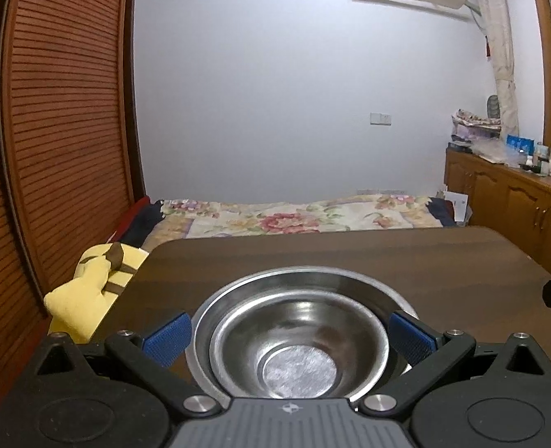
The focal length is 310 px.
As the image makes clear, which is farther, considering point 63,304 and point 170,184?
point 170,184

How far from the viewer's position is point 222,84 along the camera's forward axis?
2.10 m

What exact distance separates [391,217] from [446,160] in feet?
4.30

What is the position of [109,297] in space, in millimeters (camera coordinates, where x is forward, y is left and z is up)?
(562, 350, -148)

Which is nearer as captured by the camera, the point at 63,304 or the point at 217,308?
the point at 217,308

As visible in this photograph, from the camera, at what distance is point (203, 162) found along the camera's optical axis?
231.1 cm

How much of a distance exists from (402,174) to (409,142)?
270mm

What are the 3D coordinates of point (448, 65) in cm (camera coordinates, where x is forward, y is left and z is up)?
(194.5, -136.5, 131.1)

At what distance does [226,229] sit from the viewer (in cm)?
132.5

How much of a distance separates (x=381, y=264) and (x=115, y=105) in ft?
4.15

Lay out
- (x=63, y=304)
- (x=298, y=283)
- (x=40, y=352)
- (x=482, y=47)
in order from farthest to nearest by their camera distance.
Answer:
1. (x=482, y=47)
2. (x=63, y=304)
3. (x=298, y=283)
4. (x=40, y=352)

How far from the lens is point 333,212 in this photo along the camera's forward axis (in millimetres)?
1476

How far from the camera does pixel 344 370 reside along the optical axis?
21.2 centimetres

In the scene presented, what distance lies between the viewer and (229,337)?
242mm

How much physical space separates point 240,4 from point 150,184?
160.4 centimetres

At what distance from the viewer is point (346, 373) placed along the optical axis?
209mm

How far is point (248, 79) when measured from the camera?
208.0 centimetres

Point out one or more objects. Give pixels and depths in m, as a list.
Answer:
- yellow plush toy (88, 282): 0.527 m
- steel bowl (298, 352): 0.247 m
- wider steel plate (356, 287): 0.269 m
- dark wooden table (434, 270): 0.416 m
- floral quilt (290, 216): 1.456 m
